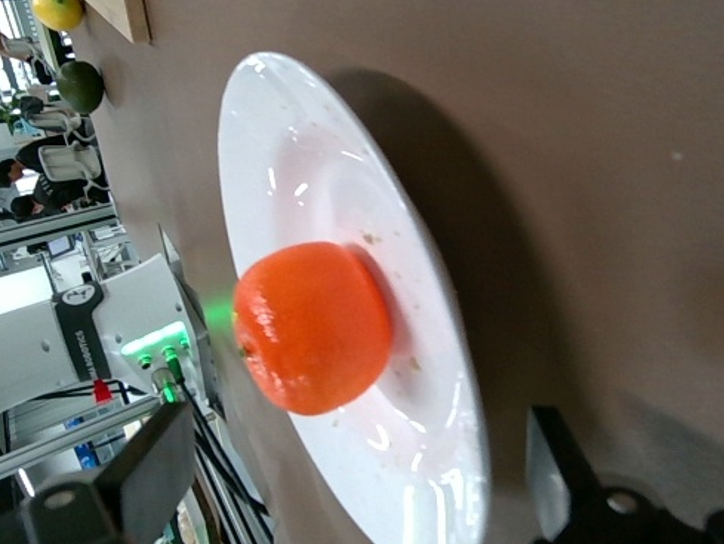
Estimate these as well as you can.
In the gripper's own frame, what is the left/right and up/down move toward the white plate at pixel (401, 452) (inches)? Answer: Right 0.4in and down 1.7in
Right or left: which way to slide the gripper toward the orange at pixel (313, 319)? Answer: Left
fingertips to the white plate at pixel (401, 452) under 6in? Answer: Yes
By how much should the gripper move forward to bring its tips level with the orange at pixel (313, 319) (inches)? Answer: 1.5in
